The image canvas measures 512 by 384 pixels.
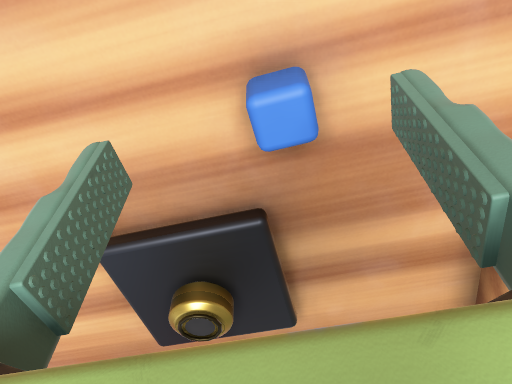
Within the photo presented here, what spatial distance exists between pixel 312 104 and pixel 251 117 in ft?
0.103

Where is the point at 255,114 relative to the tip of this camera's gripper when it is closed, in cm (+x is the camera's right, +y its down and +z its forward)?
(0.2, -1.7, 4.7)

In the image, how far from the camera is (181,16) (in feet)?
0.639

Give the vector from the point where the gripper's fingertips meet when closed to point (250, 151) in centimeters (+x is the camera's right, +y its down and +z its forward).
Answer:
(-0.1, -0.4, 9.9)

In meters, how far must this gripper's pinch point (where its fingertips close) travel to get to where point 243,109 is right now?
0.086

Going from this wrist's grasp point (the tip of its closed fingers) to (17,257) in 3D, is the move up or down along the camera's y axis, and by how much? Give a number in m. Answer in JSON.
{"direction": "down", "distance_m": 0.038}

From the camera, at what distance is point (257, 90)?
0.632 ft

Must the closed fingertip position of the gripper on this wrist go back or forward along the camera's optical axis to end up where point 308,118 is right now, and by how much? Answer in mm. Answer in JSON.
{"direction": "forward", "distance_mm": 49}

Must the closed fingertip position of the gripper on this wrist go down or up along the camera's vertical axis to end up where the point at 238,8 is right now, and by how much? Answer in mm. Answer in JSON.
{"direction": "up", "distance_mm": 71}

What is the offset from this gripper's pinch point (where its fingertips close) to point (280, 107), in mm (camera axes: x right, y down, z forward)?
(15, -20, 44)

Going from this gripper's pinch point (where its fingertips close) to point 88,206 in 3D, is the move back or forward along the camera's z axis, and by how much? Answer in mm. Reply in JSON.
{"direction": "back", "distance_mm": 23}

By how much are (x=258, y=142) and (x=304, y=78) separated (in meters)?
0.040

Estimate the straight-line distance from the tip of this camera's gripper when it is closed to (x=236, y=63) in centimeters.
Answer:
8.2

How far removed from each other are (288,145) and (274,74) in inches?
1.53

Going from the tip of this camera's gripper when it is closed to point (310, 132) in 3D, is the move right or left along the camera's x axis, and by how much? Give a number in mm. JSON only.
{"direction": "right", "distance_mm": 31}

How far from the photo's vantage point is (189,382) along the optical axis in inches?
1.82

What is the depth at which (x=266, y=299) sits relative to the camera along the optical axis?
0.305 m

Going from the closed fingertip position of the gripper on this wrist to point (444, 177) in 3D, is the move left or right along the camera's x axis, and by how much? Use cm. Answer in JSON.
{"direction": "right", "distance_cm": 5.2}

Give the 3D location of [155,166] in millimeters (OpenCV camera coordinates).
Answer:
(-66, -17, 250)

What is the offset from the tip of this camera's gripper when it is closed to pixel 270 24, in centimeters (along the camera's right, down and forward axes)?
(1.0, -6.5, 5.3)
